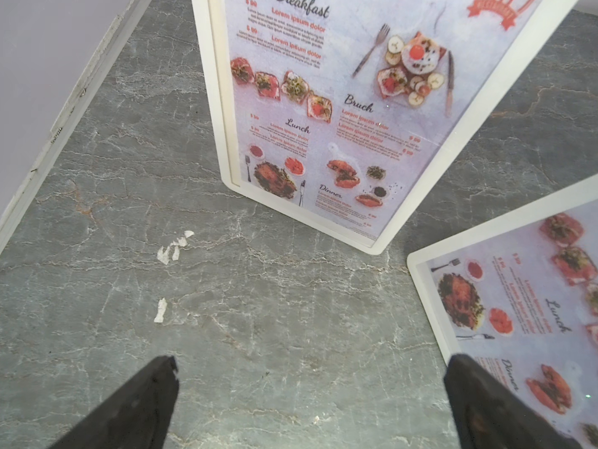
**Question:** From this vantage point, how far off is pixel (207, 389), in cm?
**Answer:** Approximately 25 cm

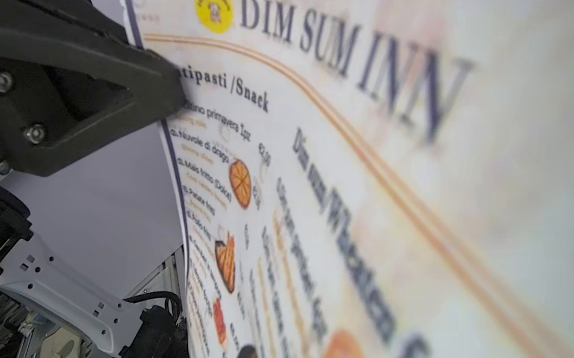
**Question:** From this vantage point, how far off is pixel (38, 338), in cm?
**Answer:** Approximately 98 cm

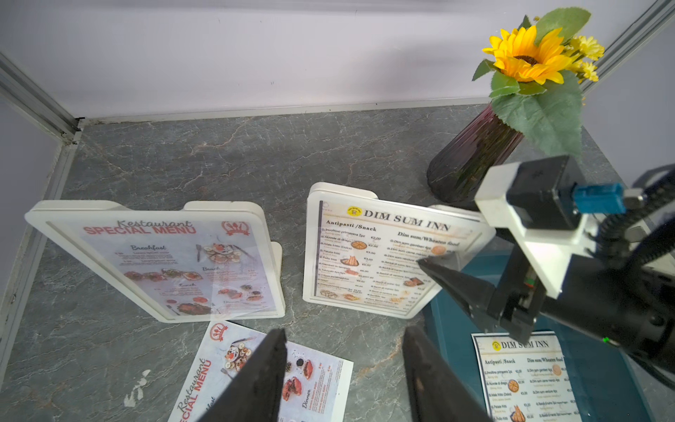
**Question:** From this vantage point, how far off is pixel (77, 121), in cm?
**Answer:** Approximately 46 cm

